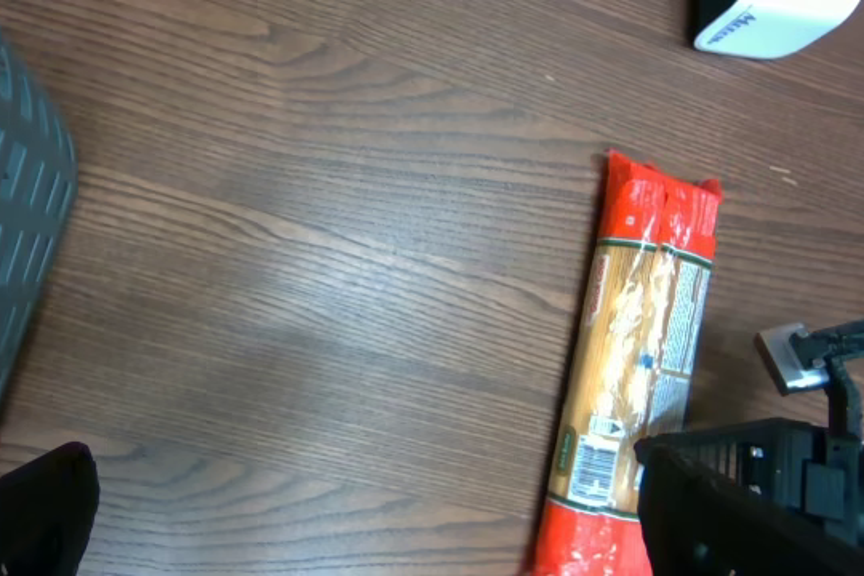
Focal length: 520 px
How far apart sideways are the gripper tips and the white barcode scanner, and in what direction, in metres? Right 0.279 m
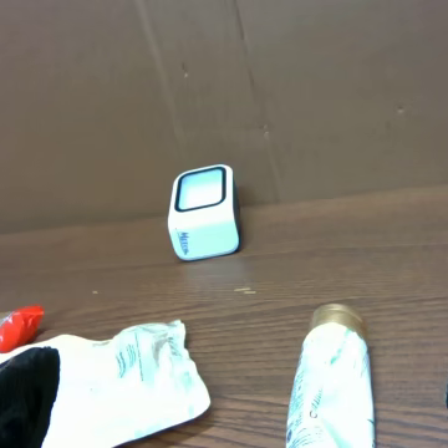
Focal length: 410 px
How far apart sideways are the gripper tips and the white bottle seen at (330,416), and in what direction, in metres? Right 0.047 m
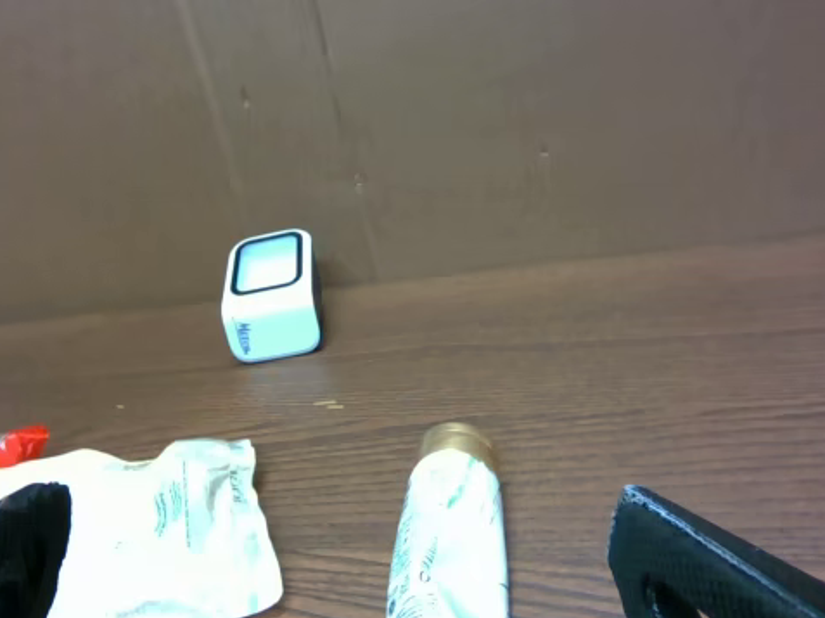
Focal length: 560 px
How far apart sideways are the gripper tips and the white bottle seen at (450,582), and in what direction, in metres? Right 0.049 m
